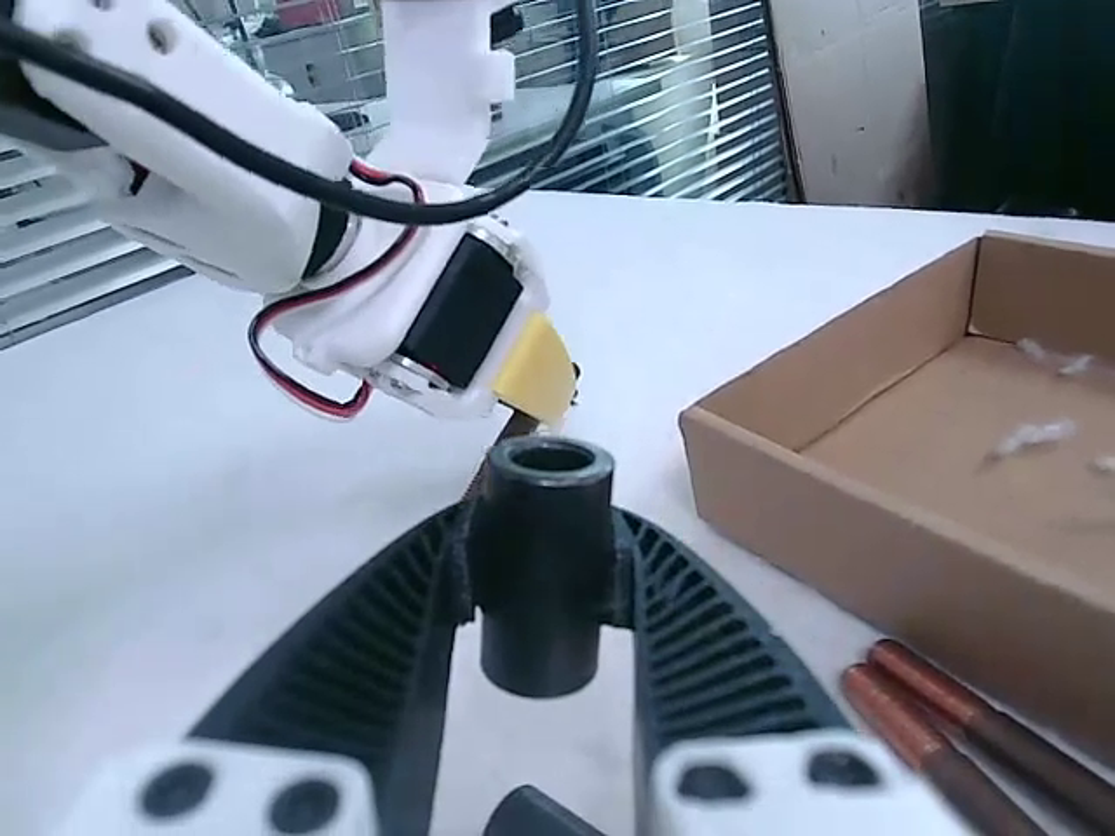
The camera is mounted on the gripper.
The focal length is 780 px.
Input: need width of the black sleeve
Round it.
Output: 2cm.
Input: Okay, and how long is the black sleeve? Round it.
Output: 4cm.
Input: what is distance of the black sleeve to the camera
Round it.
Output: 12cm.
